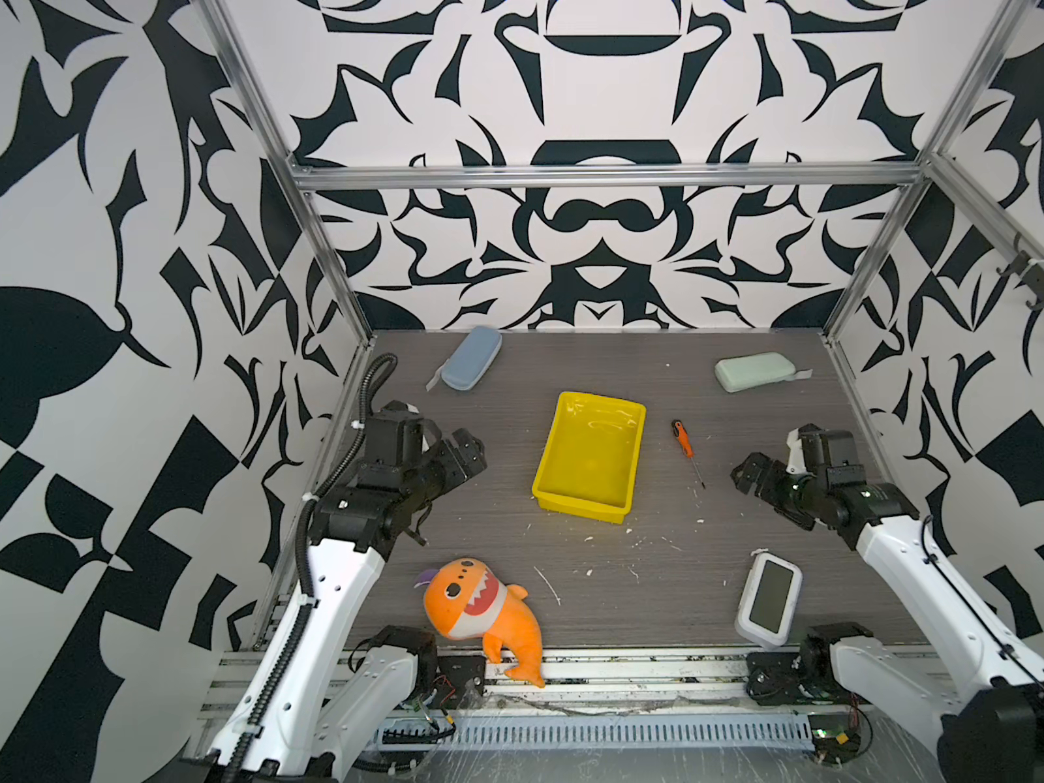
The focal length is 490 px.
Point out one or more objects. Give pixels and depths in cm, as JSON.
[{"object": "white tablet device", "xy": [771, 588], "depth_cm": 80.3}]
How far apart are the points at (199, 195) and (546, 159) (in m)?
0.564
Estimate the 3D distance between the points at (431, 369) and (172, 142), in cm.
57.6
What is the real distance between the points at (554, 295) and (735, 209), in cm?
44.3
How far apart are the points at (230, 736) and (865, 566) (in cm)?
62.6
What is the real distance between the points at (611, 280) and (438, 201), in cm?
42.0
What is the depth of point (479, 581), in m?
0.776
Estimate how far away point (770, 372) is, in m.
1.120
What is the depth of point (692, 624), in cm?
81.1
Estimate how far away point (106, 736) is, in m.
0.575
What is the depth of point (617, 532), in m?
0.911
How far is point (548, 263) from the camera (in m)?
1.139
